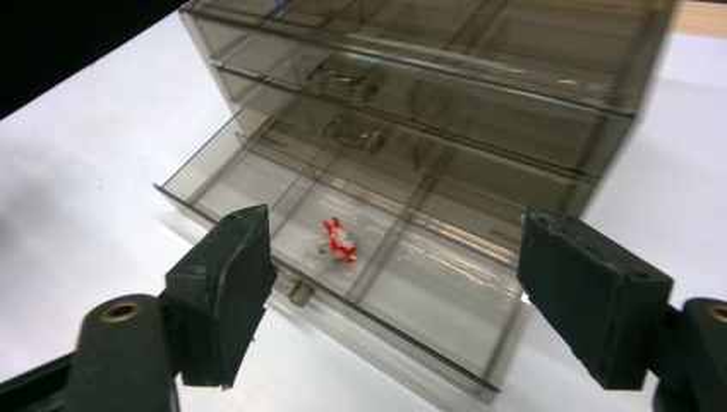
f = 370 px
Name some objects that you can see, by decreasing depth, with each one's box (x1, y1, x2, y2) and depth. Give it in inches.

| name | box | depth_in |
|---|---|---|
| small red white toy | [319, 218, 357, 263] | 8.1 |
| clear plastic drawer organizer | [161, 0, 674, 393] | 7.8 |

